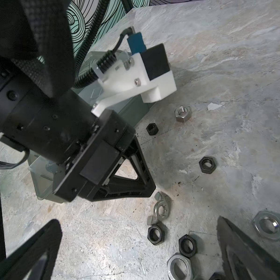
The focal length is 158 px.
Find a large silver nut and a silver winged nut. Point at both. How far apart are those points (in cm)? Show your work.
Large silver nut: pixel (268, 224), depth: about 15.0 cm
Silver winged nut: pixel (161, 206), depth: about 19.5 cm
Gap in the image plane: about 9.5 cm
Depth gap = 19.5 - 15.0 = 4.5 cm
Straight-line distance = sqrt(gap in the image plane^2 + depth gap^2) = sqrt(9.5^2 + 4.5^2) = 10.5 cm
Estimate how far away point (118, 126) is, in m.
0.108
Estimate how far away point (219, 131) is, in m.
0.224
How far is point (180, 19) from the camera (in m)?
0.445
